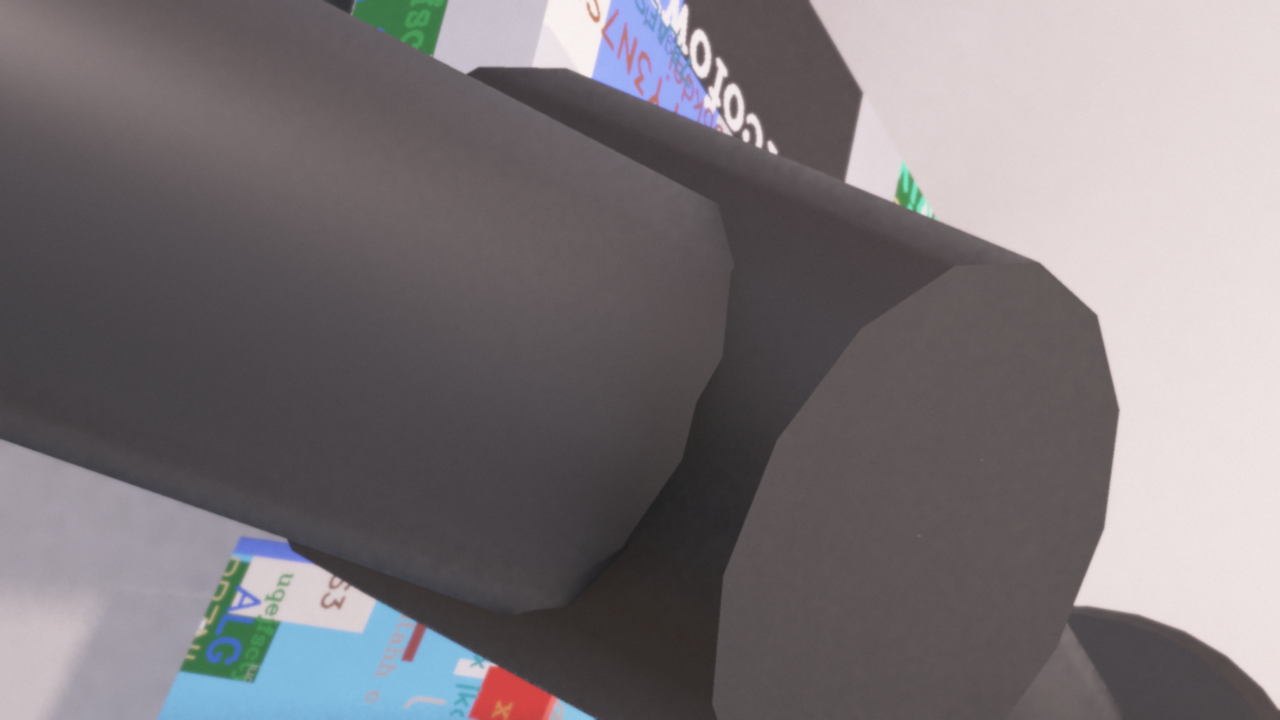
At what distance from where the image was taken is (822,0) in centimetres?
92.7

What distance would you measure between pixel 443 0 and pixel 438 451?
0.18m

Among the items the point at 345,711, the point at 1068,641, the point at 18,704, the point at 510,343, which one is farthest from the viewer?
the point at 18,704

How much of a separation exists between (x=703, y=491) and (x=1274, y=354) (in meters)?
0.28

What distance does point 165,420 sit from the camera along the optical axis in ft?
1.69

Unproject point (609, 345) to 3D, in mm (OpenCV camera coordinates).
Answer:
(-4, -2, 561)

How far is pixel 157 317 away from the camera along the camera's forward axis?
49.9 cm

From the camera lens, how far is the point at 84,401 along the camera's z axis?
0.51m

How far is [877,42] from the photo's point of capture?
91.4 cm

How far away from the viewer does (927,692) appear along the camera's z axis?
0.62 m

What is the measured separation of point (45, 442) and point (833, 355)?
0.11m

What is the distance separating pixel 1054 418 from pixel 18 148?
19.8 cm

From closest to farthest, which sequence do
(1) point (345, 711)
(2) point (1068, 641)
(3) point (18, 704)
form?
(2) point (1068, 641) < (1) point (345, 711) < (3) point (18, 704)

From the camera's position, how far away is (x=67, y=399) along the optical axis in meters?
0.51

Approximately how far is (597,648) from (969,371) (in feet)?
0.22

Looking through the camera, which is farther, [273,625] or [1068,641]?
[273,625]

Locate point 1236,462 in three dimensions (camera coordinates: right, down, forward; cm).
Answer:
(11.6, 2.0, 81.5)

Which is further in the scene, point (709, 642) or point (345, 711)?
point (345, 711)

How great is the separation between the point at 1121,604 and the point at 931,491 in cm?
21.5

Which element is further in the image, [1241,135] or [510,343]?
[1241,135]

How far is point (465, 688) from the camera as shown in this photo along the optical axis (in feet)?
2.69

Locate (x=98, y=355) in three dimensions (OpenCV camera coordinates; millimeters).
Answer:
(-64, -1, 498)

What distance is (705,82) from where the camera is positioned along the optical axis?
755 mm
